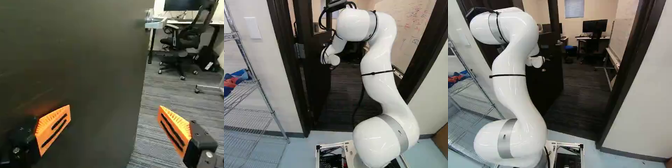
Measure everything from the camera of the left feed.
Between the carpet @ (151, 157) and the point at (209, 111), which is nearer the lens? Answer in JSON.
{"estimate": "carpet @ (151, 157)"}

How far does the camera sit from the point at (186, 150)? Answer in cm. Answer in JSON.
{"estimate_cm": 11.9}

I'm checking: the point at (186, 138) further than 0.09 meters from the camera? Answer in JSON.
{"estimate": true}

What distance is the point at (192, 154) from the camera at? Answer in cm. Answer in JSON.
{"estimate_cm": 11.2}

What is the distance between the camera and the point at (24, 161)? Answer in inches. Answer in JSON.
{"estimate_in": 3.8}

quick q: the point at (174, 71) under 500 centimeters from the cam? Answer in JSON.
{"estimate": true}

